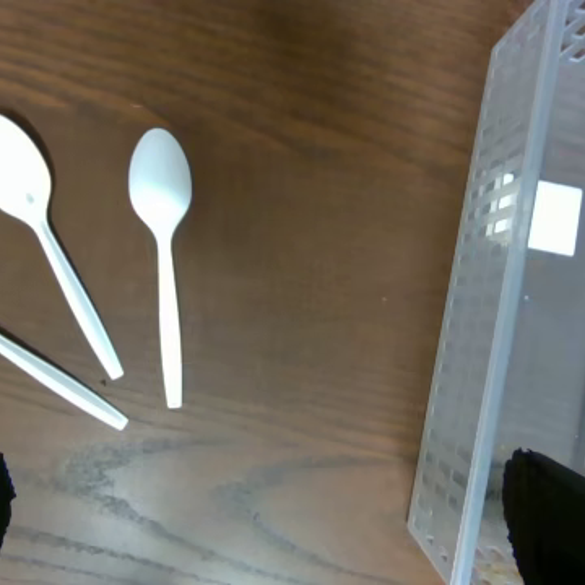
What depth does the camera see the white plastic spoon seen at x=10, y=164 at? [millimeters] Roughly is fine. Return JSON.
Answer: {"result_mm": 307}
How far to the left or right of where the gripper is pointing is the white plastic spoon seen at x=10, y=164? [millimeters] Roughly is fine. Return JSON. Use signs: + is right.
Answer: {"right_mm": -140}
